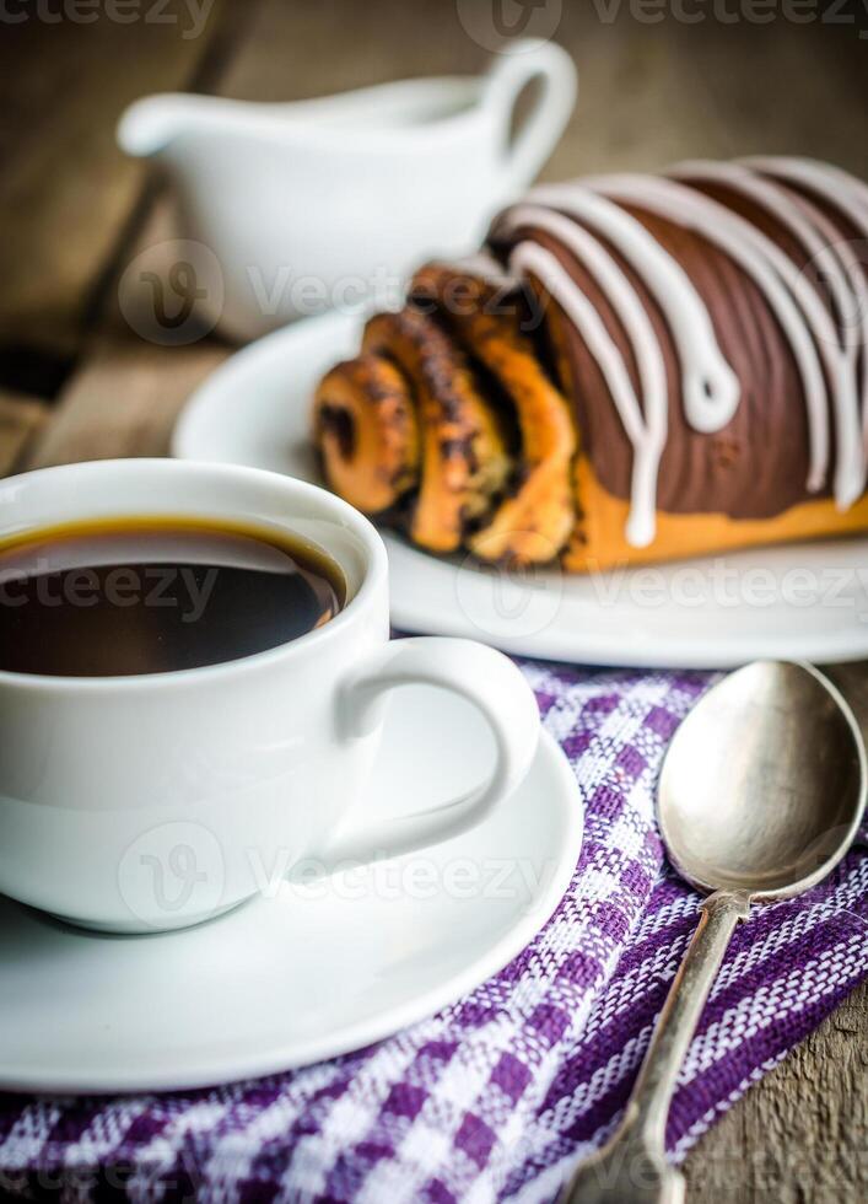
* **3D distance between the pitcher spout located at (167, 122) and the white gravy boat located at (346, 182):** 5.6 cm
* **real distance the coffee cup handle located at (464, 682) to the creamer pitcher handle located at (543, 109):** 33.8 cm
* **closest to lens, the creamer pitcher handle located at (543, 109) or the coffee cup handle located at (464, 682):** the coffee cup handle
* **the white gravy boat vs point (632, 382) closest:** point (632, 382)
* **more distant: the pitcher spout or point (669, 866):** the pitcher spout
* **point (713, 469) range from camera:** 50.8 cm
